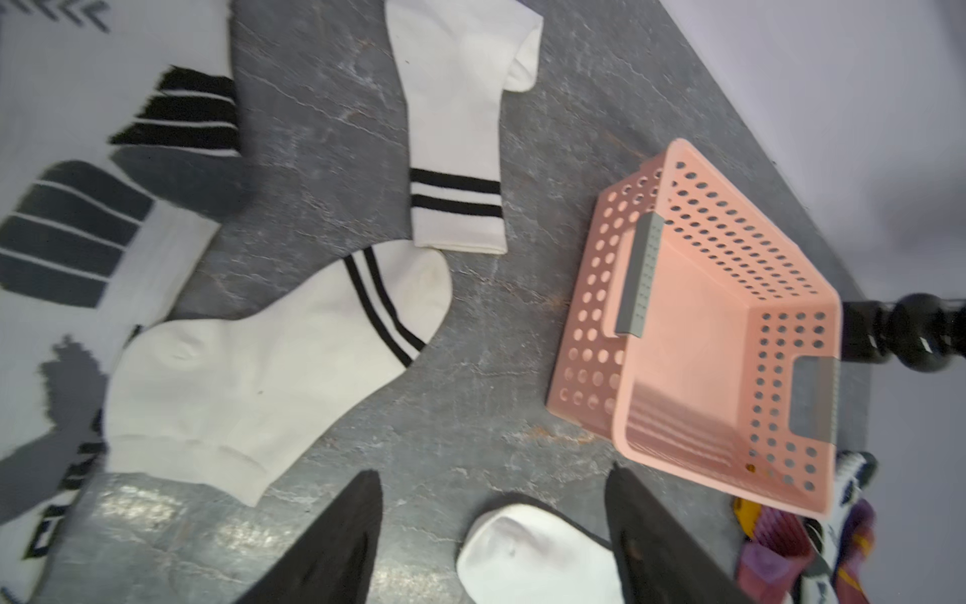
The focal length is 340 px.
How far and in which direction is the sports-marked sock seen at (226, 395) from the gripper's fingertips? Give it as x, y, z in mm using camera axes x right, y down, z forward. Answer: -136, -3, 81
